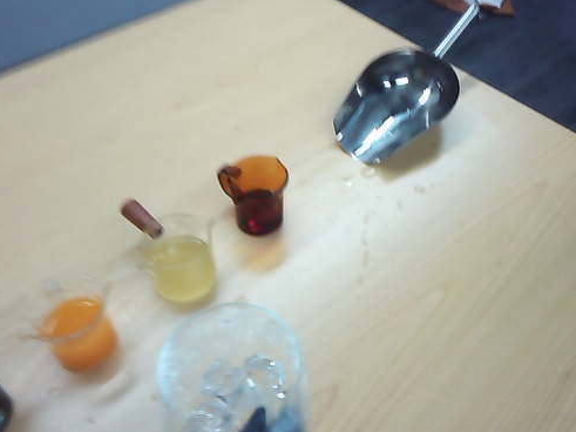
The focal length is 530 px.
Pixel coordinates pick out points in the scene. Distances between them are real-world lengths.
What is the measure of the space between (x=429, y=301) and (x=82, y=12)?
1781mm

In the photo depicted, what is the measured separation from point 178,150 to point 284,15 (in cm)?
32.5

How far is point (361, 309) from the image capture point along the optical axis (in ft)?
1.611

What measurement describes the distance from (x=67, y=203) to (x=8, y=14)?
4.688ft

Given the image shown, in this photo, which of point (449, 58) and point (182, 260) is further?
point (449, 58)

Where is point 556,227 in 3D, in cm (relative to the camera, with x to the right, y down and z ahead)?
(28.9, 1.2, 55.9)

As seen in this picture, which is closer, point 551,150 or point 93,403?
point 93,403

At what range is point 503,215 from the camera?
0.568 metres

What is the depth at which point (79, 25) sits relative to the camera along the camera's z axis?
188.9cm

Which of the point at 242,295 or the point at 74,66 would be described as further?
the point at 74,66

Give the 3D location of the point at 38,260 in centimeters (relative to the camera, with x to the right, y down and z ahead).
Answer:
(-23.6, 4.2, 52.5)

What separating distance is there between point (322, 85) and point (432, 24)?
1.753m

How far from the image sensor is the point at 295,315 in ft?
1.599

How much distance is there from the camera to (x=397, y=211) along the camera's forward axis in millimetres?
570

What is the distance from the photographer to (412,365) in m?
0.456

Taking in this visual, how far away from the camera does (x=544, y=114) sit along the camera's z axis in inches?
72.95

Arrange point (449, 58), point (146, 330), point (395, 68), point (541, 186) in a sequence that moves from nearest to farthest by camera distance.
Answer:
point (146, 330)
point (541, 186)
point (395, 68)
point (449, 58)

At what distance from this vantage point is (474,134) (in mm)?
653

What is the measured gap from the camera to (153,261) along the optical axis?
49.6 centimetres

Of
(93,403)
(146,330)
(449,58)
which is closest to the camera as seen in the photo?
(93,403)

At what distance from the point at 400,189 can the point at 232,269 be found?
0.210 metres

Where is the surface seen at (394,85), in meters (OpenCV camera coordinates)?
(0.130, -0.159, 0.640)

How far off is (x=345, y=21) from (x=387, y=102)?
0.245 m
